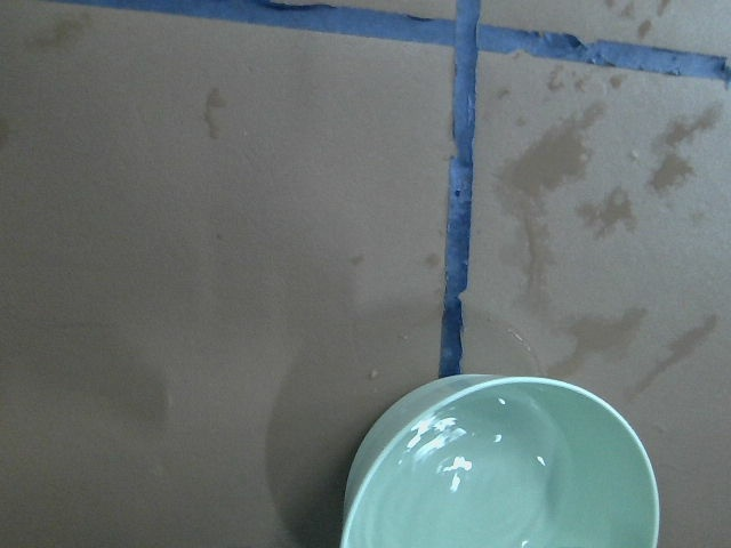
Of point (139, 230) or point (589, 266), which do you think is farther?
point (589, 266)

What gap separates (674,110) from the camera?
23.1 centimetres

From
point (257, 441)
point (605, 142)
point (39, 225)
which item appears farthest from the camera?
point (605, 142)

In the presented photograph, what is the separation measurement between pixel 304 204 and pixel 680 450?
0.209 meters

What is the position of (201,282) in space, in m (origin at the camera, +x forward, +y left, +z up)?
(0.191, 0.059, -0.002)

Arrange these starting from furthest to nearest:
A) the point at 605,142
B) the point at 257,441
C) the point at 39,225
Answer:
the point at 605,142
the point at 257,441
the point at 39,225

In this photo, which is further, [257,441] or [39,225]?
[257,441]

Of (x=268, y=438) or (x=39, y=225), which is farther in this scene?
(x=268, y=438)

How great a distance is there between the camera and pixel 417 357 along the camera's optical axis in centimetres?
21.4

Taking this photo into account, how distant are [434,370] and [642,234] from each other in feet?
0.363

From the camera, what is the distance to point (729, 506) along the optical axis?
10.24 inches

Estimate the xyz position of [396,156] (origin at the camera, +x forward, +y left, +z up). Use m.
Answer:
(0.204, -0.012, 0.046)

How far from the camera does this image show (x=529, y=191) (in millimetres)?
218

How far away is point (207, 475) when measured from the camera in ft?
0.650

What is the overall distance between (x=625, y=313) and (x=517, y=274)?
0.056 meters

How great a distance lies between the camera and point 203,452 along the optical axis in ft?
0.647

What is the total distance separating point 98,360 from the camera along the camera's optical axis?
0.185 metres

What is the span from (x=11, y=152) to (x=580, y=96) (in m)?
0.212

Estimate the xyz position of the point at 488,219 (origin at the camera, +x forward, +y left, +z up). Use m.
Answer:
(0.215, -0.049, 0.023)

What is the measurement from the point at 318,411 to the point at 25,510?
4.21 inches

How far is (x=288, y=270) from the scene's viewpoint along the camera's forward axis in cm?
19.8

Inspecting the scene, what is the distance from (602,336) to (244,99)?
0.177 metres

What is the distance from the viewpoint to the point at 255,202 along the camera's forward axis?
193 millimetres
